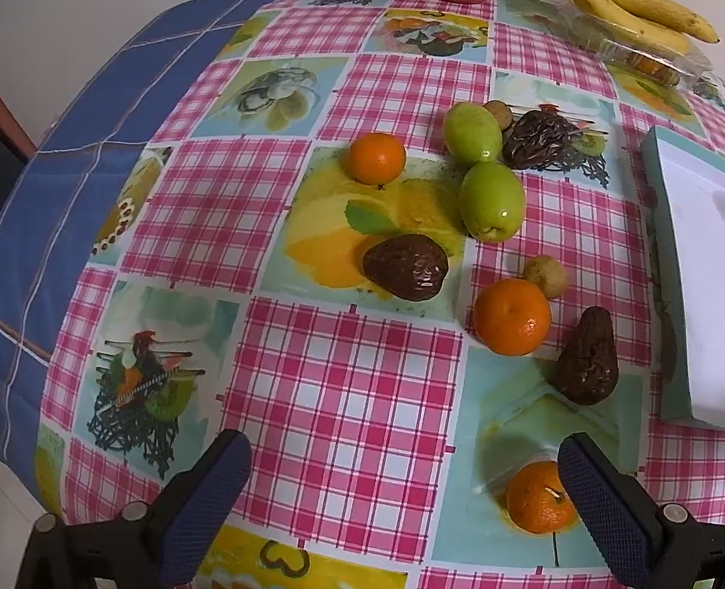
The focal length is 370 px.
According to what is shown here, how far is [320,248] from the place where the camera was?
0.688 ft

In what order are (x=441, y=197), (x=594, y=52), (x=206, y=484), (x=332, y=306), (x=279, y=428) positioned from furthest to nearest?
(x=594, y=52), (x=441, y=197), (x=332, y=306), (x=279, y=428), (x=206, y=484)

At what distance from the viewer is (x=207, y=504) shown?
75mm

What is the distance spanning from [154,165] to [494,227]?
26.3 cm

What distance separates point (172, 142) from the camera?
0.871 ft

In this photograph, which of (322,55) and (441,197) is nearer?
(441,197)

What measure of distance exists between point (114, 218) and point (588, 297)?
340 mm

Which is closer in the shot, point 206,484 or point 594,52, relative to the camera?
point 206,484

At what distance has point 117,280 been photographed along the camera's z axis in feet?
0.723

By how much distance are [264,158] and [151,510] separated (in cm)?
23.1

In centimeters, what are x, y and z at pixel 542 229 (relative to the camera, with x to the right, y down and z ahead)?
(10.8, -4.1, 20.2)

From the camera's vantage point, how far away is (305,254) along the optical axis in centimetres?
20.9

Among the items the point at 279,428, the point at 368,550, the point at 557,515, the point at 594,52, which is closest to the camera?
the point at 557,515

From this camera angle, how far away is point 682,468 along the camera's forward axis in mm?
135

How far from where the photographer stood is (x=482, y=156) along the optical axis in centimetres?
19.8

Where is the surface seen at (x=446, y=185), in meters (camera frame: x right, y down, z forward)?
(0.051, -0.069, 0.219)

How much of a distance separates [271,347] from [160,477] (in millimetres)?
102

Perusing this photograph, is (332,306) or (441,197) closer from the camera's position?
(332,306)

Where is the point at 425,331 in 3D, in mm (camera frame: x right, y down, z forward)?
(32, 19, 185)

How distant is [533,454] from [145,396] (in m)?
0.216

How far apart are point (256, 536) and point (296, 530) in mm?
22

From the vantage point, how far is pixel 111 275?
0.223 m

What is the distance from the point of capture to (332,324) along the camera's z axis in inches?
7.54
